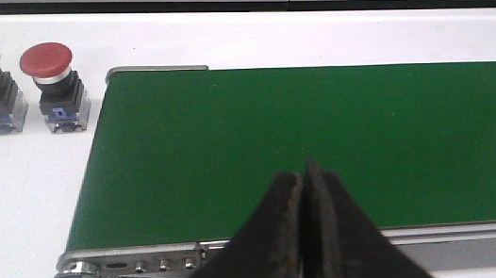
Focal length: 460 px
In a horizontally flipped, selfie-style version of this photo, is the red button near (46, 63) on the left or right? Answer: right
If the red button near (46, 63) slid a bit leftward in the camera's view, would the room between it and the gripper become larger or smaller? Answer: larger
